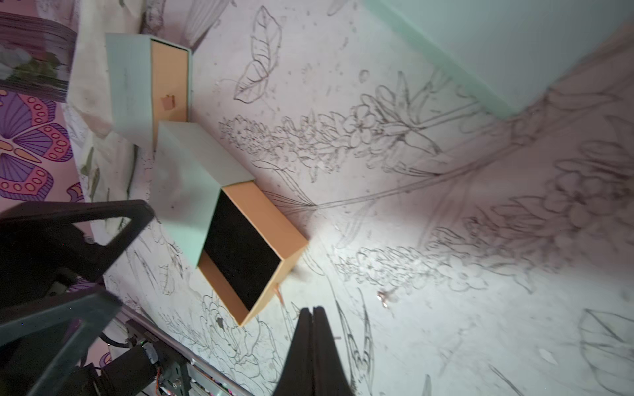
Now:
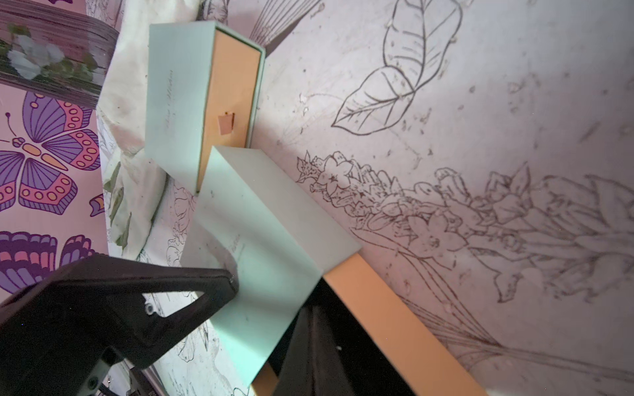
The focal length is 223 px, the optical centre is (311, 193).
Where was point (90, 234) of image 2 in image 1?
hidden
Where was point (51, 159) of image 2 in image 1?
[23, 153]
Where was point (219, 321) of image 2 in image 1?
[175, 234]
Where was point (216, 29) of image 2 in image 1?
[151, 40]
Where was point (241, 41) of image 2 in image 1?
[171, 45]
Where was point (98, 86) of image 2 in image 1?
[63, 81]
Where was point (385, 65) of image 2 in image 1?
[254, 60]
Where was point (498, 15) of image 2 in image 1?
[293, 33]
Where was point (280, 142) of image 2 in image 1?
[207, 113]
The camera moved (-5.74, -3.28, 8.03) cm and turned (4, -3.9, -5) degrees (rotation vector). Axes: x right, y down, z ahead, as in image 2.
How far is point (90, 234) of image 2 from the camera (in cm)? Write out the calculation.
In image 1: hidden, so can't triangulate
Estimated depth ~ 47.3 cm
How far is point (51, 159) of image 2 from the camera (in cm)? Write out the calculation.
In image 1: (23, 153)
Lens distortion: small
Corrected for the turn = (23, 153) rotated by (-4, 3.9, 5) degrees = (67, 149)
Disparity in x = 67 - 51 = 16 px
Pixels from centre = 67 - 311 = -244 px
Depth = (focal length * move right - pixels from centre * move ahead) / disparity = (223 * (-5.74) - (-244) * 8.03) / 16 = (-1280.02 - (-1959.32)) / 16 = 679.3 / 16 = 42.5 cm
